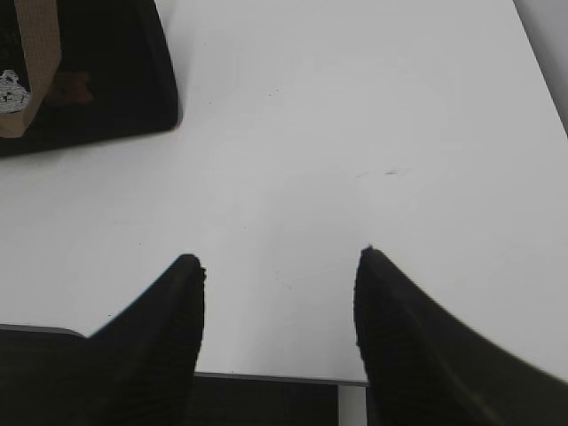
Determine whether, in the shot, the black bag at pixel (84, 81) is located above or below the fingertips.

above

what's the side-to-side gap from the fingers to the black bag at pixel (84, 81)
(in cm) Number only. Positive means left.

+15.1

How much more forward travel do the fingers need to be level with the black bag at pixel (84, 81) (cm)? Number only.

25.8

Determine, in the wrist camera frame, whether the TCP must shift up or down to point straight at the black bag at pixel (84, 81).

up

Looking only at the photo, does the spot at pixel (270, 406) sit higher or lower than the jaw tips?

lower

